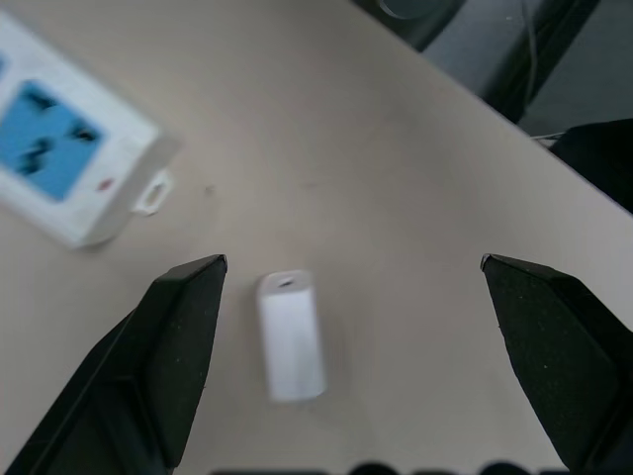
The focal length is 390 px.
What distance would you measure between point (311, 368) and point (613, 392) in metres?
0.121

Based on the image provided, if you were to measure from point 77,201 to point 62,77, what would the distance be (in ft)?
0.151

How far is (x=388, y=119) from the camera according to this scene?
0.601 feet

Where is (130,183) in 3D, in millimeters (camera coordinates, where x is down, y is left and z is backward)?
(-23, 76, -160)

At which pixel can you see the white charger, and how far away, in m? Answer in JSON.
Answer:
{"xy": [291, 333], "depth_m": 0.166}

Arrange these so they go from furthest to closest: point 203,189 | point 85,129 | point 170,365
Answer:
point 203,189, point 85,129, point 170,365

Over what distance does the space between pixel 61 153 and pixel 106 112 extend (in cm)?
2.4

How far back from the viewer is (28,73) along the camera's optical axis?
142 millimetres

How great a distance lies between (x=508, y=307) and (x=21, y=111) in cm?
17.6

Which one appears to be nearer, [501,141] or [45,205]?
[45,205]

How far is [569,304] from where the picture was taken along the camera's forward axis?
0.234 ft

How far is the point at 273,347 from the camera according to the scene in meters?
0.166

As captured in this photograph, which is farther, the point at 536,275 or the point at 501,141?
the point at 501,141

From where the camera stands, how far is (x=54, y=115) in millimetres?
145

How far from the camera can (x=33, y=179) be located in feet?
0.488

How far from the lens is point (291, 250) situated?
0.191 meters

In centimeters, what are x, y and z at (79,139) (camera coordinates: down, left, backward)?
(-3.8, 8.9, -14.7)

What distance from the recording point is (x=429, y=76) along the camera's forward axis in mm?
182
